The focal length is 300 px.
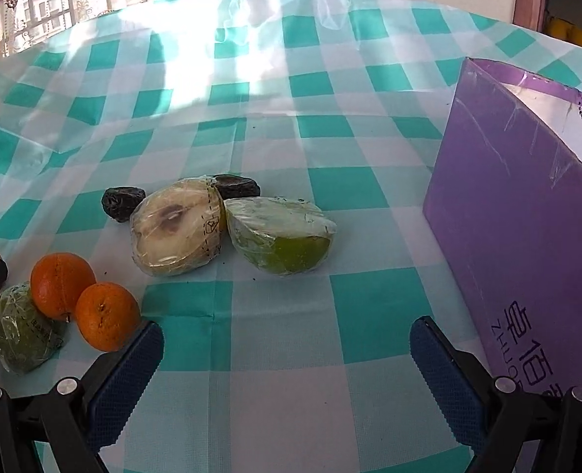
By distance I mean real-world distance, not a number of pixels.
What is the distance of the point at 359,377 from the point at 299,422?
0.037 metres

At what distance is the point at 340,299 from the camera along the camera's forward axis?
0.551 ft

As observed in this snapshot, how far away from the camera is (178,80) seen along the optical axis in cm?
39.5

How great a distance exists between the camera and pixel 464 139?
0.481ft

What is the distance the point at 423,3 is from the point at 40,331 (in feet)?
2.079

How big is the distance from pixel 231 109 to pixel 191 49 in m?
0.161

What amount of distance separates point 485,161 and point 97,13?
1.407 m

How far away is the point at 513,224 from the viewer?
0.349 ft

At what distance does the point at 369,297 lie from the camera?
0.168 metres

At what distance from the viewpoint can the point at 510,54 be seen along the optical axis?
287 mm

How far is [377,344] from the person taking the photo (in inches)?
5.83

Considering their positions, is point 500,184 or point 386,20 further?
point 386,20

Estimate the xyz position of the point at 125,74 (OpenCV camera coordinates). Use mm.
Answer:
(-262, -257, 379)

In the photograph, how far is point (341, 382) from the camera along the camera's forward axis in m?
0.135

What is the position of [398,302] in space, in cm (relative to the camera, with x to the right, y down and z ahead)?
(6.2, 3.8, 16.5)

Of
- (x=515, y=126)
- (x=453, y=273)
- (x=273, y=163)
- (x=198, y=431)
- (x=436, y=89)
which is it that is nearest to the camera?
(x=515, y=126)

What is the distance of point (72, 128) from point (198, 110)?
0.636ft

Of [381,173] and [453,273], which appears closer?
[453,273]

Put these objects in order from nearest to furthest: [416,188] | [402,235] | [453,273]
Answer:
[453,273]
[402,235]
[416,188]

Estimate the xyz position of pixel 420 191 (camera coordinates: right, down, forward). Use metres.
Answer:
(0.108, -0.038, 0.236)

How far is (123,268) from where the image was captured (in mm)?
184

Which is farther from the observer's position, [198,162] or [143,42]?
[143,42]

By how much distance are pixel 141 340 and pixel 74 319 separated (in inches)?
4.46
